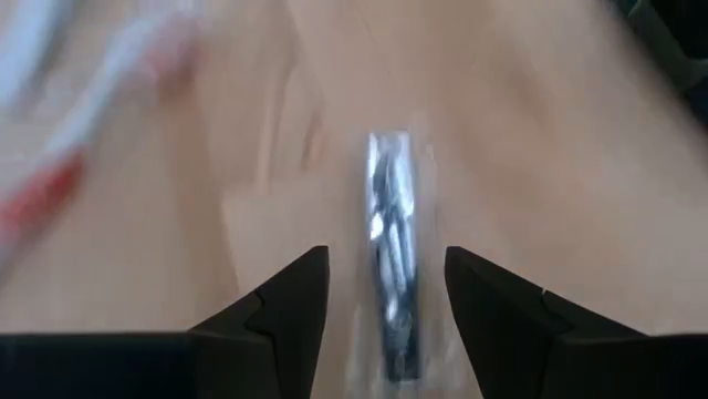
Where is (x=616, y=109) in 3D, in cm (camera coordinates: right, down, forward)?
(11.3, -4.1, 15.5)

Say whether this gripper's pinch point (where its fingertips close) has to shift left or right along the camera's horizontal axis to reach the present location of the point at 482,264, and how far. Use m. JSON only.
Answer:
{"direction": "right", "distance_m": 0.022}

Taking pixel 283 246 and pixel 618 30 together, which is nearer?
pixel 283 246

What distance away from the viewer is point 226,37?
0.15 metres

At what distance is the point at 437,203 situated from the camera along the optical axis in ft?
0.44

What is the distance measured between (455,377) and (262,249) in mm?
75

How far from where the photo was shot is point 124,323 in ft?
0.36

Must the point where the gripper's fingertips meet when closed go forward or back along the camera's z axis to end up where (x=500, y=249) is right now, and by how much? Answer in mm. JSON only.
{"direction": "forward", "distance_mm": 19}

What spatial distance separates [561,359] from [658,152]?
0.14 m

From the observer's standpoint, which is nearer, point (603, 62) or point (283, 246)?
point (283, 246)

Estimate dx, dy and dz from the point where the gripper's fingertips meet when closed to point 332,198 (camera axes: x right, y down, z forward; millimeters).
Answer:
(-19, -20, 21)

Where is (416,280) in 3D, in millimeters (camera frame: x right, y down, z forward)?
(20, 27, 122)

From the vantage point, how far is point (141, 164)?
0.425 feet

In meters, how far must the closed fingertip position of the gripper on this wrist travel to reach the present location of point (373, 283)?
0.01

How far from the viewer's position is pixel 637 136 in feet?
0.49

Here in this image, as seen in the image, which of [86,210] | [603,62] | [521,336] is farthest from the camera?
[603,62]

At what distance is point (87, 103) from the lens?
0.436 feet

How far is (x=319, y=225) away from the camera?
0.13 metres

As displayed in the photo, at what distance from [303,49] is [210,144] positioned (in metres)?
0.06

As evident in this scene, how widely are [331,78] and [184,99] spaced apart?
2.32 inches

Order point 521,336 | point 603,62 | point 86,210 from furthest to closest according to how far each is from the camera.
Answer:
1. point 603,62
2. point 86,210
3. point 521,336

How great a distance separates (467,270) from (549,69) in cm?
12.0

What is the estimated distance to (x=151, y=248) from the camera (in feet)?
0.39

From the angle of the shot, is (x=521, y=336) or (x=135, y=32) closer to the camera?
(x=521, y=336)

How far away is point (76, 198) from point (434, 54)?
15.0cm

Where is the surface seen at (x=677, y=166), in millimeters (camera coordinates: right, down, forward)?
(133, -15, 147)

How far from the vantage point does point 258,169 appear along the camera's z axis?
13.2cm
